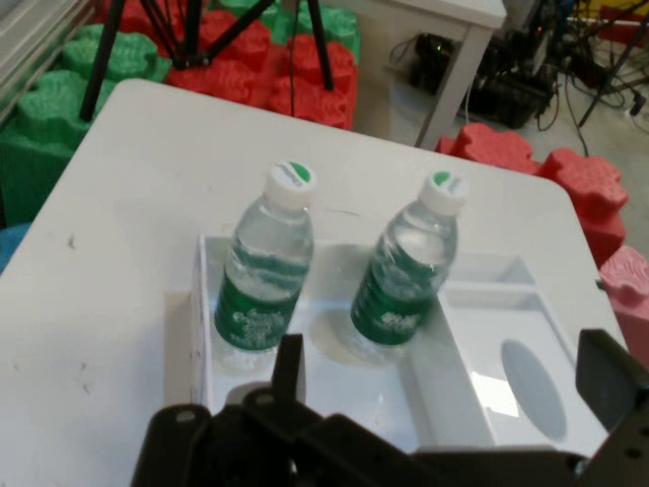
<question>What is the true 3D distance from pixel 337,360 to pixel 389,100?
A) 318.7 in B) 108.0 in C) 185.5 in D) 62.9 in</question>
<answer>D</answer>
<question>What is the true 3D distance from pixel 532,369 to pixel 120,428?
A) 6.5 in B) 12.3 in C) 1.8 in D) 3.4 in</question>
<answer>B</answer>
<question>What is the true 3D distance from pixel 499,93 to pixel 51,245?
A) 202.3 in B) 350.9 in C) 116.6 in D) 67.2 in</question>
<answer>D</answer>
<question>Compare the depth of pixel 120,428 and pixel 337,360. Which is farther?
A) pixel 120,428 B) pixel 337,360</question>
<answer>B</answer>
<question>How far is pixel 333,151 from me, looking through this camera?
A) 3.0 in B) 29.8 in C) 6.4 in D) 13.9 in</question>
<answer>B</answer>
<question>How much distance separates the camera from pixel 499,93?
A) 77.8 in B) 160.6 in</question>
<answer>A</answer>
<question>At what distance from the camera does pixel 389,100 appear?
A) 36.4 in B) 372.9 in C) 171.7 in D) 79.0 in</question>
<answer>D</answer>
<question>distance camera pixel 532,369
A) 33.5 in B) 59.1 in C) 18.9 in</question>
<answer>C</answer>
